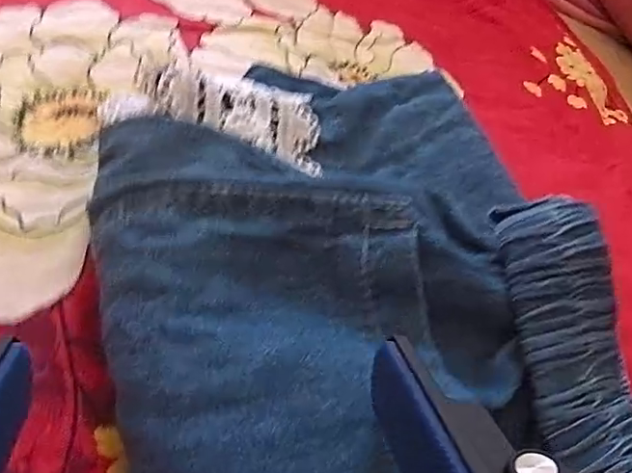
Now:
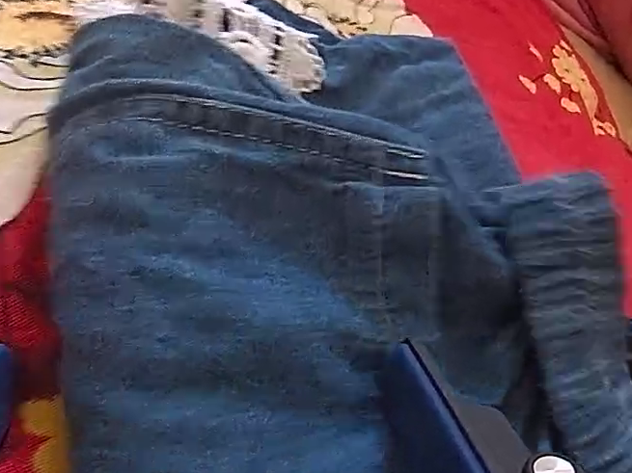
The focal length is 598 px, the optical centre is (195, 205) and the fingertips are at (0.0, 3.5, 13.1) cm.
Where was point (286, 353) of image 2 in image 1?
[288, 382]
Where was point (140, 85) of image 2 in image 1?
[154, 181]
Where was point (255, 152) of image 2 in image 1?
[255, 224]
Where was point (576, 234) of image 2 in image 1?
[562, 266]
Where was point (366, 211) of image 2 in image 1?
[354, 262]
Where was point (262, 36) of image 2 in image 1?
[260, 109]
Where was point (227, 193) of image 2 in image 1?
[233, 260]
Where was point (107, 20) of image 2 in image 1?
[123, 123]
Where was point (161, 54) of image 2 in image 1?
[170, 148]
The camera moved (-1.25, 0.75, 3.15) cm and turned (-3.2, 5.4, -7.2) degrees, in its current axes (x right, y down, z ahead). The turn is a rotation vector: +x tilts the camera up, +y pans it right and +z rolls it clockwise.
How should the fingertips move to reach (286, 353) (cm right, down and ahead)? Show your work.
Same point in image 1: (288, 382)
Lens distortion: small
With the camera's turn undone = (288, 382) rotated by (3.2, -5.4, 7.2) degrees = (210, 351)
Shift in x = 210 - 286 = -76 px
Pixels from centre = 210 - 195 = 15 px
Depth = (focal length * move right - pixels from centre * move ahead) / shift = (598 * (-1.25) - 15 * 3.15) / (-76) = (-747.5 - 47.25) / (-76) = -794.75 / (-76) = 10.5 cm
Right of the camera = (x - centre x) * depth / focal length = (286 - 195) * 10.5 / 598 = 1.6 cm
Down from the camera = (y - centre y) * depth / focal length = (353 - 205) * 10.5 / 598 = 2.6 cm
Offset = (right, down, depth) - fingertips = (1.6, 2.6, 10.5) - (0.0, 3.5, 13.1) = (1.6, -0.9, -2.6) cm
Would closing now pinch that exact spot? maybe
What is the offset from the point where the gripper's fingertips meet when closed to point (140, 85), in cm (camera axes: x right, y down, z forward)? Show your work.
Same point in image 1: (154, 181)
Lens distortion: small
With the camera's turn undone = (154, 181) rotated by (3.2, -5.4, 7.2) degrees = (102, 138)
Shift in y = 138 - 85 = 53 px
Pixels from centre = 138 - 205 = -67 px
Depth = (focal length * move down - pixels from centre * move ahead) / shift = (598 * 0.75 - (-67) * 3.15) / 53 = (448.5 - (-211.05)) / 53 = 659.55 / 53 = 12.4 cm
Right of the camera = (x - centre x) * depth / focal length = (140 - 195) * 12.4 / 598 = -1.1 cm
Down from the camera = (y - centre y) * depth / focal length = (85 - 205) * 12.4 / 598 = -2.5 cm
Offset = (right, down, depth) - fingertips = (-1.1, -2.5, 12.4) - (0.0, 3.5, 13.1) = (-1.1, -6.0, -0.7) cm
Would closing now pinch that exact spot? no
